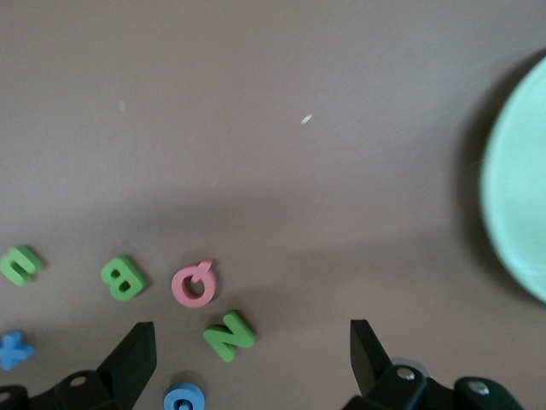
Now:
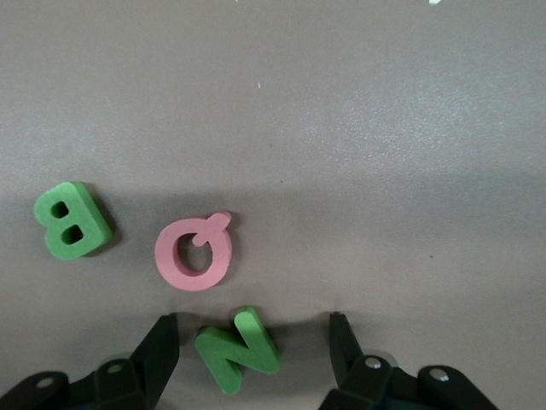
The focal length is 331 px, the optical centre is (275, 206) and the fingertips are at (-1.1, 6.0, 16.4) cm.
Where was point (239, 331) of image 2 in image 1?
[227, 326]
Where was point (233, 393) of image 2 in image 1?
[230, 360]
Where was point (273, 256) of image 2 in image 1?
[240, 280]
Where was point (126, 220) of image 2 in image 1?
[153, 272]
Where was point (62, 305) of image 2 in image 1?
[125, 325]
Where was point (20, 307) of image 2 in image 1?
[103, 329]
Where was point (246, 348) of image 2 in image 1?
[232, 334]
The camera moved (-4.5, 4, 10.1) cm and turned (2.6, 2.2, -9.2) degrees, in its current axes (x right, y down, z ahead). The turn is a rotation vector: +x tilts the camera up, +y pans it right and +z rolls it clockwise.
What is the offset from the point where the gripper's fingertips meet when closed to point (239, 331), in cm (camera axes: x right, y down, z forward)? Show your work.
In image 1: (227, 326)
Lens distortion: small
With the camera's turn undone = (227, 326) rotated by (-2.6, -2.2, 9.2) degrees = (193, 334)
Disparity in x = 193 - 239 = -46 px
Pixels from centre = 193 - 275 = -82 px
Depth = (focal length * move right - pixels from centre * move ahead) / disparity = (331 * (-4.5) - (-82) * 10.1) / (-46) = (-1489.5 - (-828.2)) / (-46) = -661.3 / (-46) = 14.4 cm
Right of the camera = (x - centre x) * depth / focal length = (239 - 275) * 14.4 / 331 = -1.6 cm
Down from the camera = (y - centre y) * depth / focal length = (331 - 206) * 14.4 / 331 = 5.4 cm
Offset = (right, down, depth) - fingertips = (-1.6, 5.4, 14.4) - (-1.1, 6.0, 16.4) = (-0.5, -0.6, -2.0) cm
Is that point where the fingertips would close? yes
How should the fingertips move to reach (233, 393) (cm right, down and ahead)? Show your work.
In image 1: (230, 360)
Lens distortion: small
With the camera's turn undone = (230, 360) rotated by (-2.6, -2.2, 9.2) degrees = (190, 369)
Disparity in x = 190 - 233 = -43 px
Pixels from centre = 190 - 275 = -85 px
Depth = (focal length * move right - pixels from centre * move ahead) / disparity = (331 * (-4.5) - (-85) * 10.1) / (-43) = (-1489.5 - (-858.5)) / (-43) = -631 / (-43) = 14.7 cm
Right of the camera = (x - centre x) * depth / focal length = (233 - 275) * 14.7 / 331 = -1.9 cm
Down from the camera = (y - centre y) * depth / focal length = (393 - 206) * 14.7 / 331 = 8.3 cm
Offset = (right, down, depth) - fingertips = (-1.9, 8.3, 14.7) - (-1.1, 6.0, 16.4) = (-0.8, 2.3, -1.7) cm
Is that point where the fingertips would close? no
